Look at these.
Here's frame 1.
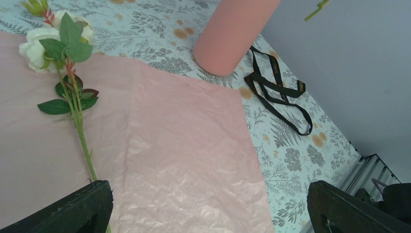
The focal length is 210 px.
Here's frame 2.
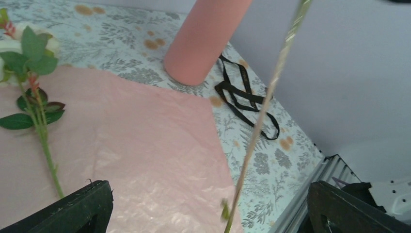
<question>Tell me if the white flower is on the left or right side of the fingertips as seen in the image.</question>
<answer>left</answer>
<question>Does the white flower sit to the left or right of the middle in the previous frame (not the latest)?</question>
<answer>left</answer>
